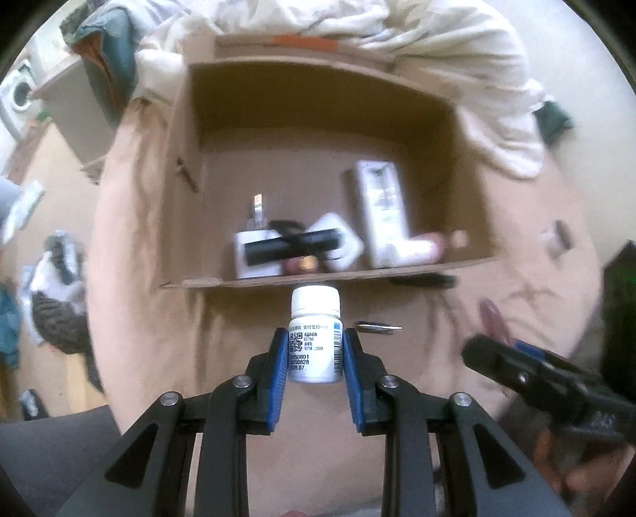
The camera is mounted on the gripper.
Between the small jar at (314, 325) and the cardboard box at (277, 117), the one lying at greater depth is the cardboard box.
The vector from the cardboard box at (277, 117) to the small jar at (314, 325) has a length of 0.23 metres.
